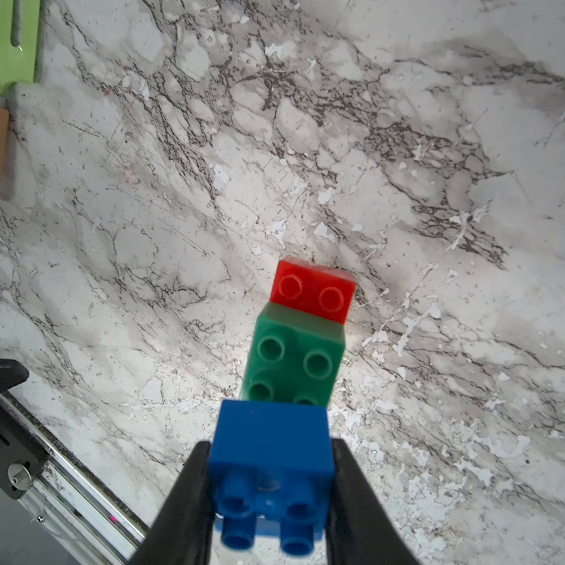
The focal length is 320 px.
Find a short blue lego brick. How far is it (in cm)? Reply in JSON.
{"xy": [270, 456], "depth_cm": 8.0}
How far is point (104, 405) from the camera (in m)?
0.309
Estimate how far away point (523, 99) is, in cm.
19.3
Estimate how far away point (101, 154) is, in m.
0.267
